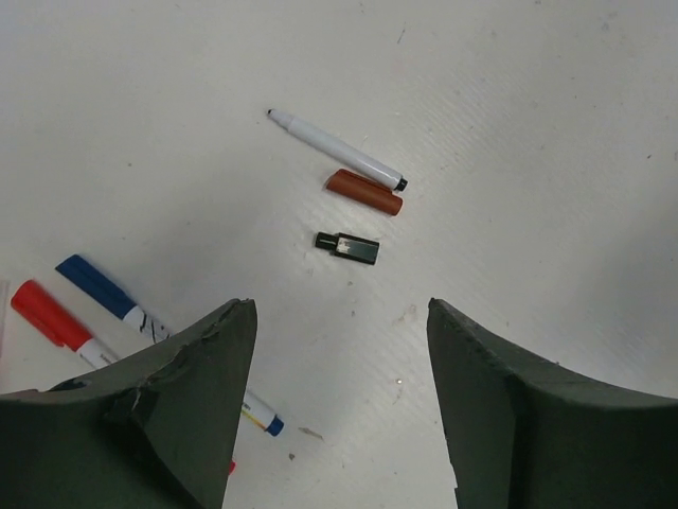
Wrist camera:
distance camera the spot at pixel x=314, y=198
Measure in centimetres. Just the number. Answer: 23.0
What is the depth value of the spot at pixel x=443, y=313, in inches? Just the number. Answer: 5.0
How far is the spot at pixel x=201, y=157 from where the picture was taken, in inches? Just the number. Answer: 8.7
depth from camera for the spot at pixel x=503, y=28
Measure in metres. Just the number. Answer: 0.246
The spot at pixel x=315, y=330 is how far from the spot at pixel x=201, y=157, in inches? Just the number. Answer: 4.4
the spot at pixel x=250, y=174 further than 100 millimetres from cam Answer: Yep
